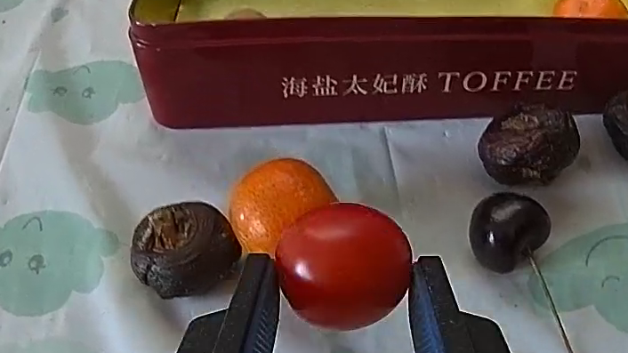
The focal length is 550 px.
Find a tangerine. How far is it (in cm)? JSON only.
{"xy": [274, 198], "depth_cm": 15.1}
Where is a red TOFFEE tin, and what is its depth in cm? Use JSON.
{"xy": [401, 83], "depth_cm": 21.2}
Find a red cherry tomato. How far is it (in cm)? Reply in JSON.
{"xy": [343, 278], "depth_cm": 10.9}
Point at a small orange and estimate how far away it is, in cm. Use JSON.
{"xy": [590, 4], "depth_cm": 23.6}
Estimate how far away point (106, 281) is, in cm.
17.0
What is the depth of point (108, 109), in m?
0.23
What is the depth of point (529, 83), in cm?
21.6
